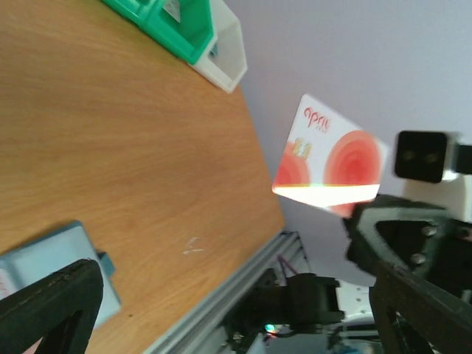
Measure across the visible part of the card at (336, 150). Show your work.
Real span ≈ 5.2 cm
Edges: (317, 206), (348, 120)
Apparent span = √((348 - 317)² + (206 - 120)²) = 91 px
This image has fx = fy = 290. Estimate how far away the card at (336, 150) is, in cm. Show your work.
Depth = focal length × real span / apparent span = 290 × 5.2 / 91 = 16.6 cm
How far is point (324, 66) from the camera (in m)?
0.695
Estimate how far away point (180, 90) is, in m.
0.530
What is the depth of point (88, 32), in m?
0.389
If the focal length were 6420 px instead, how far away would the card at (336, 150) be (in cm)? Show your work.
Depth = focal length × real span / apparent span = 6420 × 5.2 / 91 = 366.9 cm
